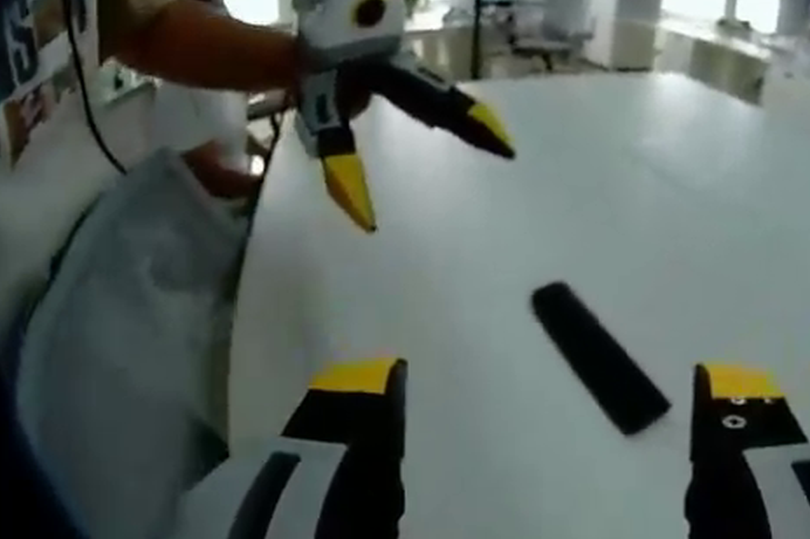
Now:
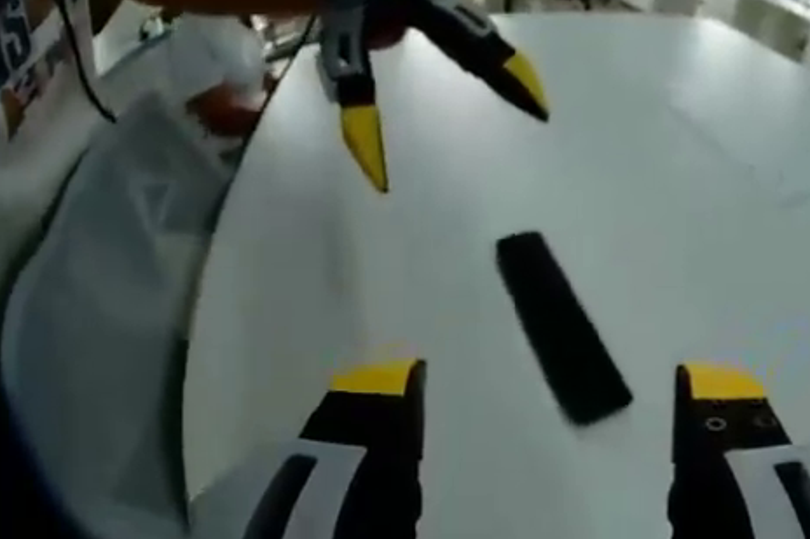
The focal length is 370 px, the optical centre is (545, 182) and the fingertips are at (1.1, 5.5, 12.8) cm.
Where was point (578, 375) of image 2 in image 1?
[622, 394]
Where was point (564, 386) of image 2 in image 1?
[612, 406]
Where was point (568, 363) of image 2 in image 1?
[612, 385]
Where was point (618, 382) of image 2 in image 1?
[657, 395]
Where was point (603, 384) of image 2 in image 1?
[644, 398]
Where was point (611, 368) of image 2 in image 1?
[649, 384]
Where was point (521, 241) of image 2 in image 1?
[550, 292]
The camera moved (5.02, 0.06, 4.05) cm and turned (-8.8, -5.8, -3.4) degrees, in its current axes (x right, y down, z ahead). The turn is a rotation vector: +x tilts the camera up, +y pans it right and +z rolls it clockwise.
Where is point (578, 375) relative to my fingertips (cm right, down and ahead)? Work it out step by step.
Match in image 1: (622, 394)
Lens distortion: too large to triangulate
Depth by eye ≈ 20.0 cm
Right of the camera ≈ 2.0 cm
Down from the camera ≈ 11.6 cm
Offset = (right, down, depth) - fingertips = (2.0, 11.6, 20.0) - (1.1, 5.5, 12.8) = (0.9, 6.1, 7.2) cm
Between the fingers? no
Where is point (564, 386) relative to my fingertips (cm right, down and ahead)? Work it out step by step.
Match in image 1: (612, 406)
Lens distortion: too large to triangulate
Depth by eye ≈ 19.8 cm
Right of the camera ≈ 1.1 cm
Down from the camera ≈ 12.3 cm
Offset = (right, down, depth) - fingertips = (1.1, 12.3, 19.8) - (1.1, 5.5, 12.8) = (0.0, 6.8, 7.0) cm
Between the fingers? no
